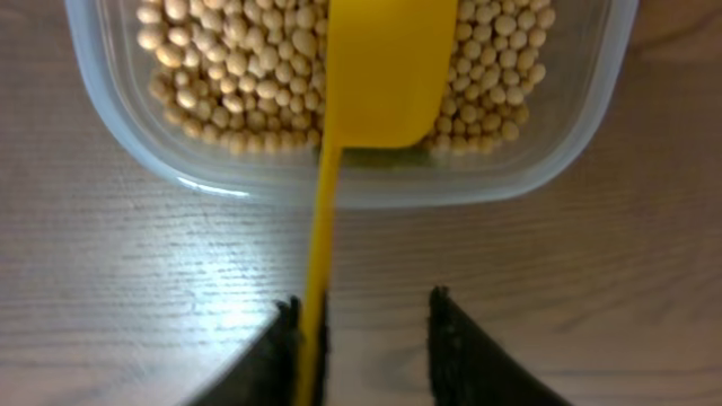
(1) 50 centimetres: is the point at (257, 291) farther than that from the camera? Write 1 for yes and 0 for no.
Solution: 0
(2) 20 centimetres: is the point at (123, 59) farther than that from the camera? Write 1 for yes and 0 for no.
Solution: 0
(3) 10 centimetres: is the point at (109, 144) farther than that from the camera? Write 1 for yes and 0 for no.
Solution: 1
